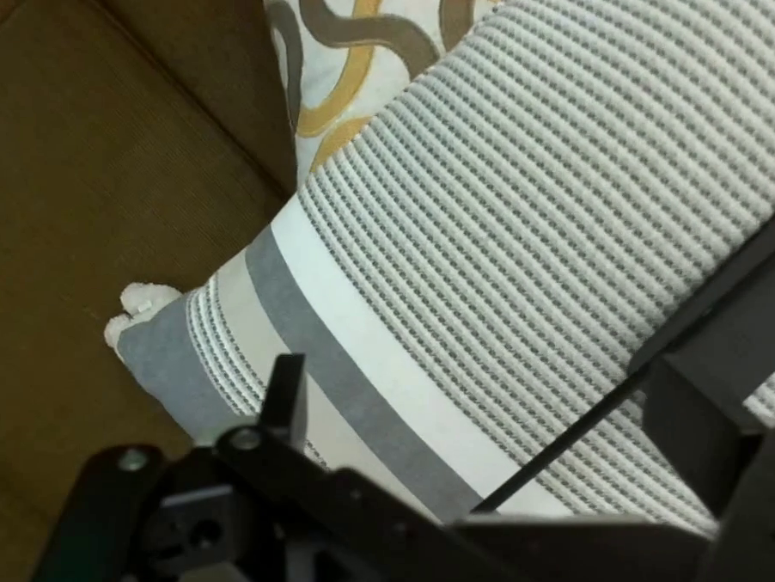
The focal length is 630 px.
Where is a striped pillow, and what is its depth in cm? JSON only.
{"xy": [477, 259], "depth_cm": 28.9}
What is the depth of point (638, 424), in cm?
28.5
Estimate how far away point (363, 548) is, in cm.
8.1
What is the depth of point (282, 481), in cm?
9.9
